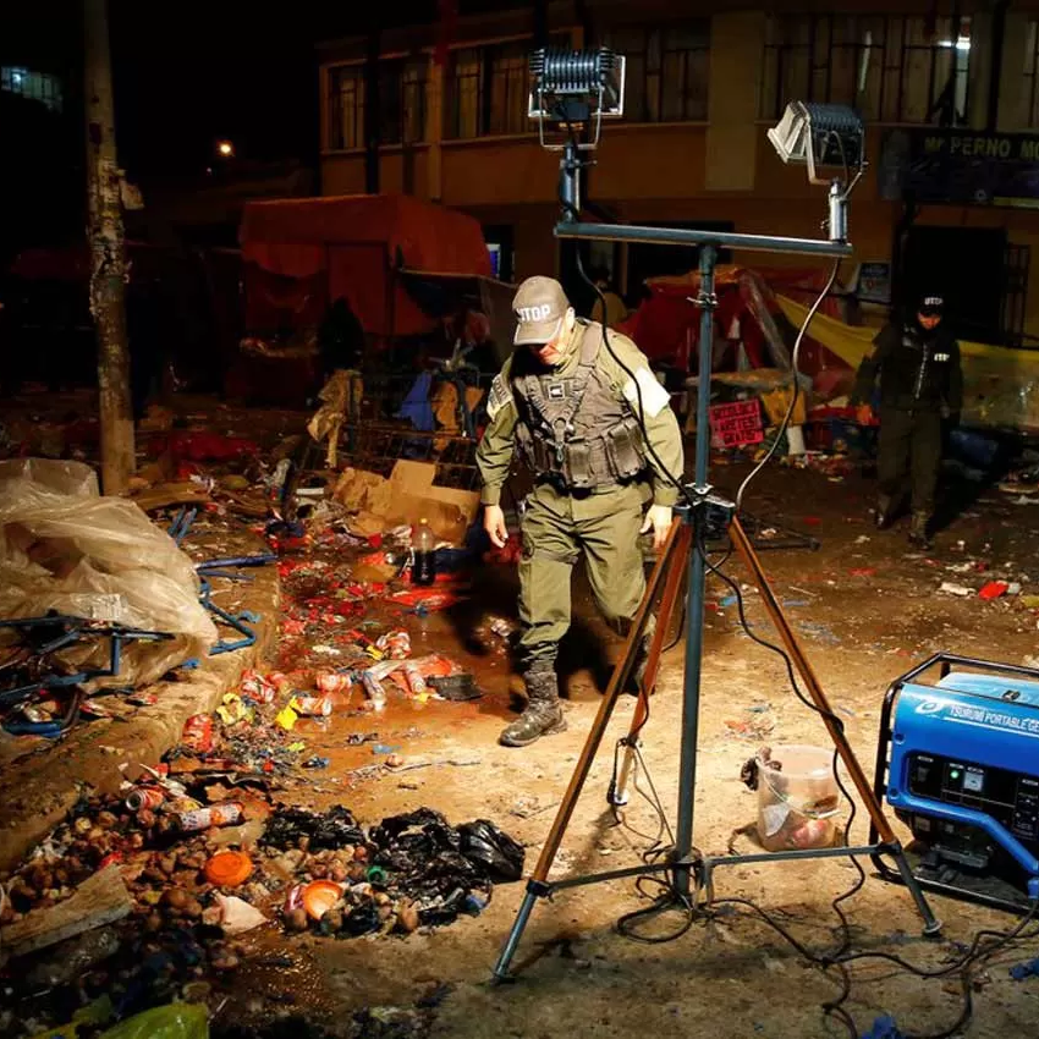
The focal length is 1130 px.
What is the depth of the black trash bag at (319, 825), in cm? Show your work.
Opposite edges: (260, 837), (366, 835)
Actual size ≈ 36.5 cm
Apparent size = √((366 − 260)² + (837 − 835)²) = 106 px
Distance = focal length × actual size / apparent size = 1130 × 36.5 / 106 = 389.1 cm
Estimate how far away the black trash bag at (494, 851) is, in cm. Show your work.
Opposite edges: (457, 825), (521, 877)
Actual size ≈ 26.7 cm
Apparent size = √((521 − 457)² + (877 − 825)²) = 82 px
Distance = focal length × actual size / apparent size = 1130 × 26.7 / 82 = 367.9 cm
